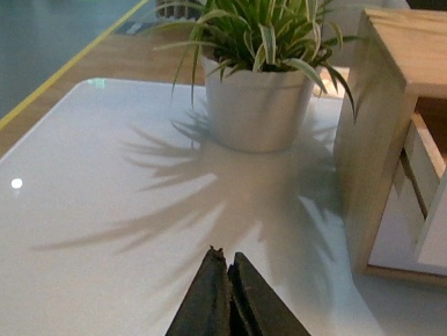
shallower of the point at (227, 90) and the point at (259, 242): point at (259, 242)
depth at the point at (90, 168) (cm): 63.2
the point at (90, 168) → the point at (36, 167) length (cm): 7.7
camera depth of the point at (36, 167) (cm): 62.7
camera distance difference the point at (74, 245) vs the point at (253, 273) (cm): 41.1
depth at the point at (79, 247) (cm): 49.6
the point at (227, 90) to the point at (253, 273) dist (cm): 55.7
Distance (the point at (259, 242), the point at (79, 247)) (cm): 20.0
